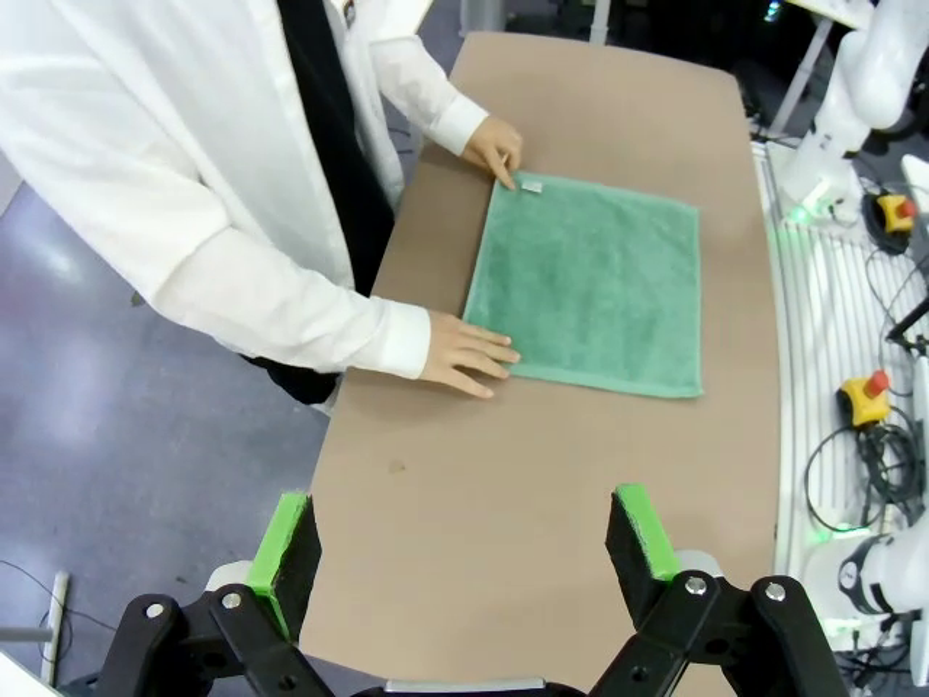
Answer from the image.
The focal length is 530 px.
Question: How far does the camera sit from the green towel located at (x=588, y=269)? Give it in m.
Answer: About 0.743 metres.

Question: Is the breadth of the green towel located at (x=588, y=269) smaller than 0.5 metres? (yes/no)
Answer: Yes.

